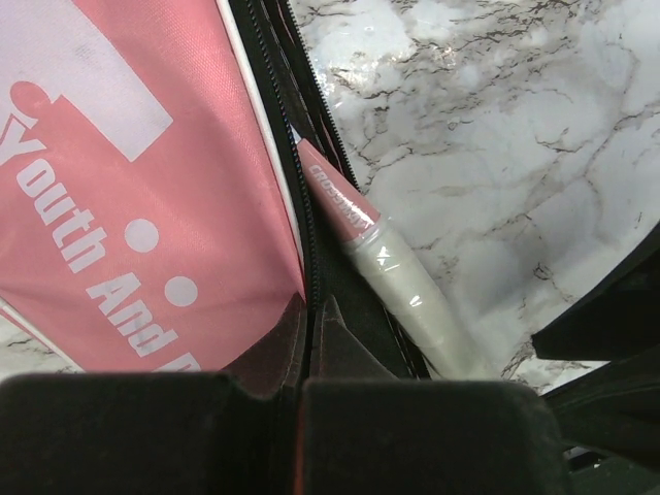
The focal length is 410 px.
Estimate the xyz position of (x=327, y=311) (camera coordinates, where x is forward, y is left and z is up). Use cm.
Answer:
(12.4, 0.2, -1.8)

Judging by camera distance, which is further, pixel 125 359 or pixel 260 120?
pixel 125 359

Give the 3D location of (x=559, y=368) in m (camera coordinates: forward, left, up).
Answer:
(0.252, -0.143, -0.073)

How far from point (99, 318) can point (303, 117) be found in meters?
0.116

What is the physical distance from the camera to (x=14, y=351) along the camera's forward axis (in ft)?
0.569

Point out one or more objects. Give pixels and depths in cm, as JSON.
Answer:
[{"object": "pink bag", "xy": [134, 206], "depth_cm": 14.3}]

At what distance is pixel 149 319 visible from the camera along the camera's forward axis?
0.505ft

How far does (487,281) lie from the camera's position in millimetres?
223

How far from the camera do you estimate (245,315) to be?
0.153 meters

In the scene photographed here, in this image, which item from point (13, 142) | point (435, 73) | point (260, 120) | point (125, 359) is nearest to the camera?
point (260, 120)

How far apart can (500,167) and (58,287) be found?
0.676ft

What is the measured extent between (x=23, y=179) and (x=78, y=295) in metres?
0.045

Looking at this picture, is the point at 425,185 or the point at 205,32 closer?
the point at 205,32

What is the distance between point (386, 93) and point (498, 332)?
148 mm

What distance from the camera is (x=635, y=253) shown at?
0.522ft

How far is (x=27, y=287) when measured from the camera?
150 mm

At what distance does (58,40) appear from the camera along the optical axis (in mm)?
136

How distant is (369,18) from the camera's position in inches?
6.87
